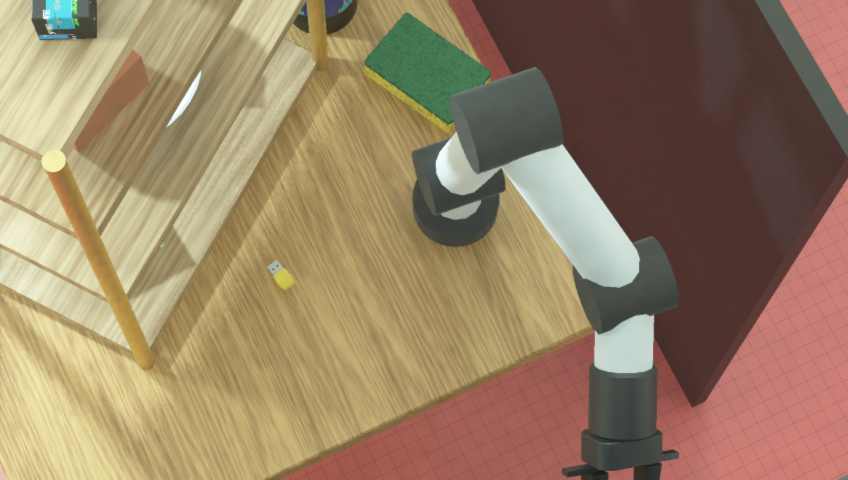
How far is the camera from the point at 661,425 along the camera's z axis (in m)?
2.572

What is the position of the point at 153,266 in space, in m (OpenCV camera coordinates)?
(-0.262, 0.026, 1.888)

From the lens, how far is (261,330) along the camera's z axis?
74.33 inches

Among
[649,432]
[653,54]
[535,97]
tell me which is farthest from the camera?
[653,54]

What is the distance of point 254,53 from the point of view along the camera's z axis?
69.70 inches

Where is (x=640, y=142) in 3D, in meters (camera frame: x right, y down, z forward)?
(0.253, -0.114, 2.277)

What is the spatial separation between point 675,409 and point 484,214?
780 mm

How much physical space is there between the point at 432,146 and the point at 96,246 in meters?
0.410

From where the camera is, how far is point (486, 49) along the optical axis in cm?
273.9

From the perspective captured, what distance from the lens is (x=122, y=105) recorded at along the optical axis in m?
1.556

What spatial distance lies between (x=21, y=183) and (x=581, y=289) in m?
0.474

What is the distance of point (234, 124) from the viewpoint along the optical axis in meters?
1.937

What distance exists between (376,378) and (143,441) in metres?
0.229

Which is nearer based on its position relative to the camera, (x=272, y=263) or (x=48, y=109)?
(x=48, y=109)

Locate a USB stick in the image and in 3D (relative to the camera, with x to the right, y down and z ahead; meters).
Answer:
[281, 275], at (-0.138, 0.034, 1.896)

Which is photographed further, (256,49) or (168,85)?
(256,49)

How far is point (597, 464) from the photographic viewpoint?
1659mm

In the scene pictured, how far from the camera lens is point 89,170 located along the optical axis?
5.070ft
